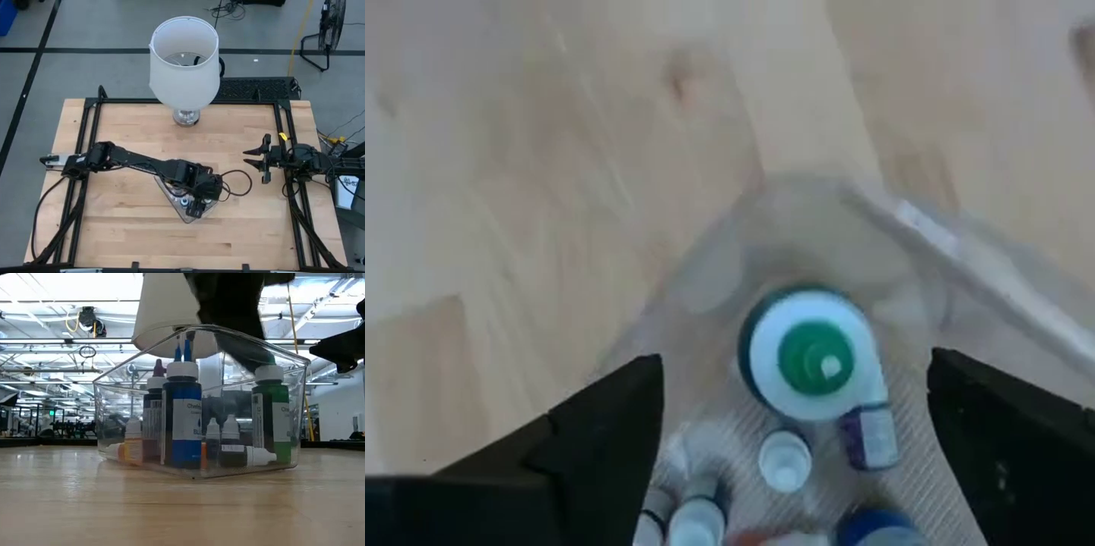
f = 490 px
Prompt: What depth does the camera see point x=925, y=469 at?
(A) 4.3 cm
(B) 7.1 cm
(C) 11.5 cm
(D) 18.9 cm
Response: D

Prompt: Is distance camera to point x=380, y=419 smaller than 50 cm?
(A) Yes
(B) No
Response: A

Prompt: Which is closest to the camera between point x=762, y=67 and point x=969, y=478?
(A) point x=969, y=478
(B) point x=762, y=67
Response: A

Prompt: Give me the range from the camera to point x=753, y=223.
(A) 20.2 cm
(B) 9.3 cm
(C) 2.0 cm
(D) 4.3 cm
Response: A

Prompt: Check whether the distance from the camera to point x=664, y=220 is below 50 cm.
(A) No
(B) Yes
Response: B

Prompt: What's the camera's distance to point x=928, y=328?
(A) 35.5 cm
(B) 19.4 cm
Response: B

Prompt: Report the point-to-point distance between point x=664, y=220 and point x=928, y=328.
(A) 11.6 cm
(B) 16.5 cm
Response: A

